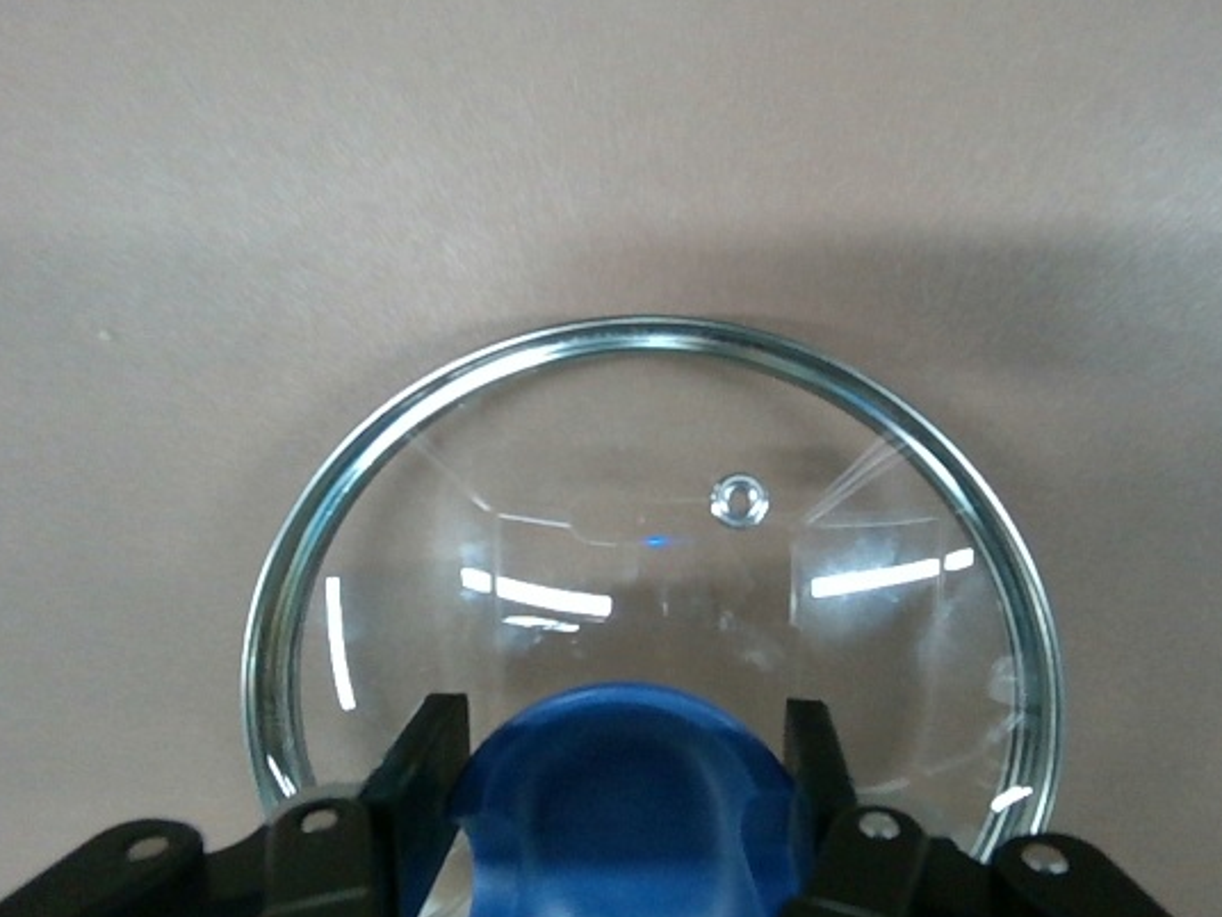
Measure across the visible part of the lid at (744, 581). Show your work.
Actual size ~ 17.9 cm
Opposite edges: (275, 548), (1046, 603)
Apparent size = sqrt((1046 - 275)**2 + (603 - 548)**2) = 773 px
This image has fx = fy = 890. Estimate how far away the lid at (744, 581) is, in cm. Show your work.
Distance from the camera = focal length * actual size / apparent size = 890 * 17.9 / 773 = 20.6 cm
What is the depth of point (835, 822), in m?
0.116
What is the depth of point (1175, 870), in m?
0.233
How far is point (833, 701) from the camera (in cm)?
21.8
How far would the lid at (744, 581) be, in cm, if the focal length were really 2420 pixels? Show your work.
Distance from the camera = focal length * actual size / apparent size = 2420 * 17.9 / 773 = 56.0 cm
